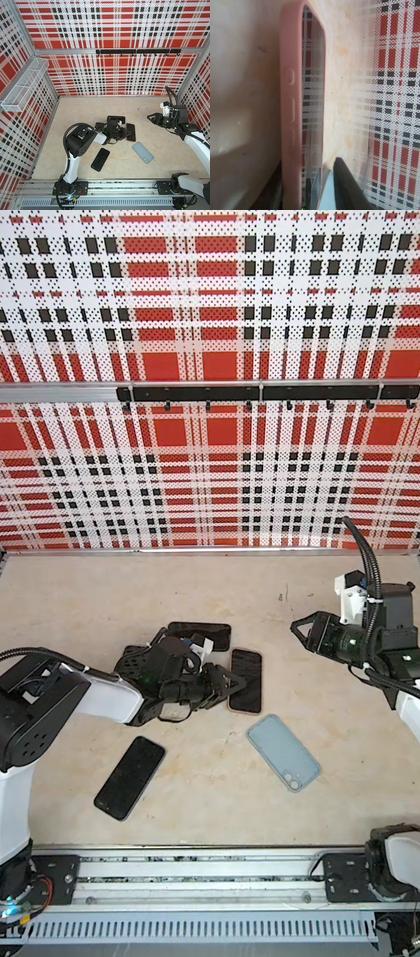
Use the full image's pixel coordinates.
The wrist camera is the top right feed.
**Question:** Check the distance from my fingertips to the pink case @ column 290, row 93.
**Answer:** Roughly 6.0 centimeters.

